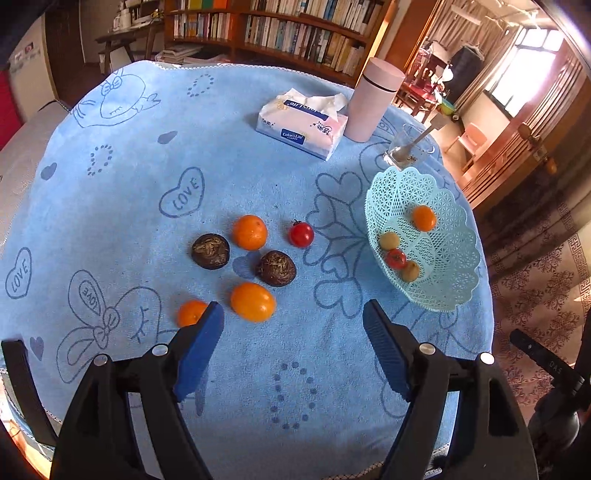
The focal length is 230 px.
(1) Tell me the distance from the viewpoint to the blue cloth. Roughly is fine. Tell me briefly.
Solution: I'd estimate 280 mm.
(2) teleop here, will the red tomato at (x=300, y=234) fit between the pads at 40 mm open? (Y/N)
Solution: Y.
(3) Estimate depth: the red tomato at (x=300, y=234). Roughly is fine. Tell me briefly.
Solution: 258 mm, roughly.
